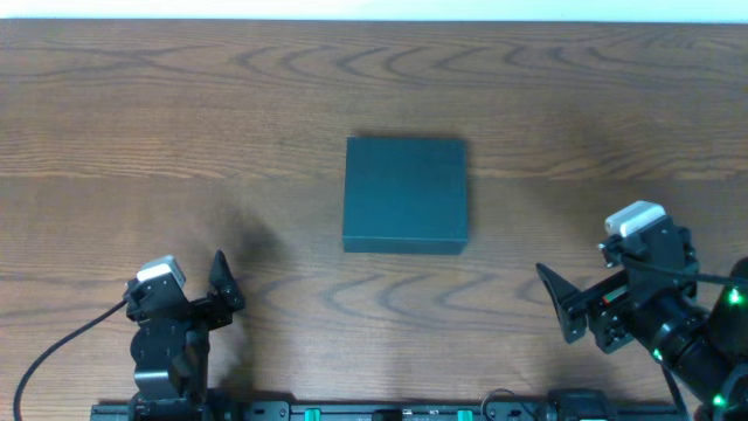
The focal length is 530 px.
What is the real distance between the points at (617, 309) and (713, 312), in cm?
7.8
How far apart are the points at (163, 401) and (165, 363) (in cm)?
5.9
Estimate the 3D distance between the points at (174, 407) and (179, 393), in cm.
3.2
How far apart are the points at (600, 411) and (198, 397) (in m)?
0.496
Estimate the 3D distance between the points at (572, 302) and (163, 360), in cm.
40.4
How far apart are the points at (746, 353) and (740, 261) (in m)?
0.064
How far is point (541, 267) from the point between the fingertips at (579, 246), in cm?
5.2
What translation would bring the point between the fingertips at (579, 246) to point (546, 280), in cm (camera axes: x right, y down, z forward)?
-3.9, 3.3, -1.5
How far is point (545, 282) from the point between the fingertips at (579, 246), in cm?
5.6
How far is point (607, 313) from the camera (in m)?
0.457
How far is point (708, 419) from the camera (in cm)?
37.5
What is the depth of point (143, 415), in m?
0.595
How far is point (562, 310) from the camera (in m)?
0.478
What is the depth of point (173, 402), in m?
0.577
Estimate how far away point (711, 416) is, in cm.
37.3
